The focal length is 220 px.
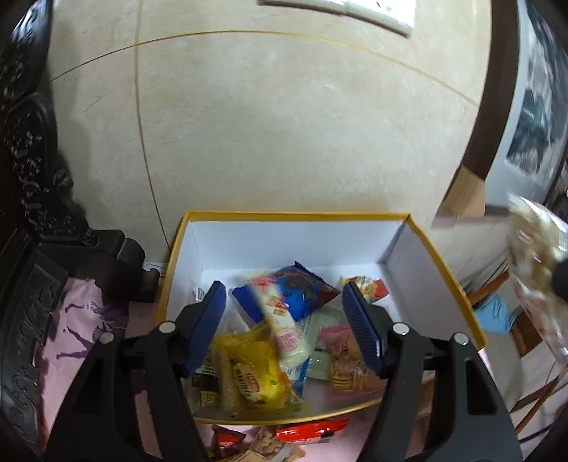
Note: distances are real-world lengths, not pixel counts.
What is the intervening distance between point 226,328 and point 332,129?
0.28 m

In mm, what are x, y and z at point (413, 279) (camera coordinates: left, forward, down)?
(-197, 292, 74)

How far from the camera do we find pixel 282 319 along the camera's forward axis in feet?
0.74

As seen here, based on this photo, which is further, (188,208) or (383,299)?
(383,299)

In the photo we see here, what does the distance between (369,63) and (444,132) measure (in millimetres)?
159

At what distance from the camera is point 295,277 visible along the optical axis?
0.30 meters

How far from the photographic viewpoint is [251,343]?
199 millimetres

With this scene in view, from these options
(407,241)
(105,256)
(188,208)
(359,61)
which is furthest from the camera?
(407,241)

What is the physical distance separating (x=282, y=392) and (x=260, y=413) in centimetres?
3.1

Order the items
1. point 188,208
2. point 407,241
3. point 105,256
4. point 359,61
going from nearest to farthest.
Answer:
point 359,61 < point 105,256 < point 188,208 < point 407,241

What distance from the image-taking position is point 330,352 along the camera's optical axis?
23.1 centimetres

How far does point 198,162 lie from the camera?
0.24 metres

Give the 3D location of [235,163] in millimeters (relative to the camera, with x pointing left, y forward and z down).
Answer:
(56, 249, -79)

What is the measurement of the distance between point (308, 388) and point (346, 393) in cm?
4.5

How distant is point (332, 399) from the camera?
0.669ft

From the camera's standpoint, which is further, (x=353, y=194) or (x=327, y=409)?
(x=353, y=194)

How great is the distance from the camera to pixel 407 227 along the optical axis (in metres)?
0.31

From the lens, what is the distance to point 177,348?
0.07 metres

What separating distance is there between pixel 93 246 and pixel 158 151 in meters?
0.14

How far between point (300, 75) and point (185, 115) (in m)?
0.13

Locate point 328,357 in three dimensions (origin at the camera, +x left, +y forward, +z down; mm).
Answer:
(-53, 231, 151)

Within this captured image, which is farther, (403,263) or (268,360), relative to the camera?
(403,263)

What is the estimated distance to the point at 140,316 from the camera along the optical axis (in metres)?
0.26
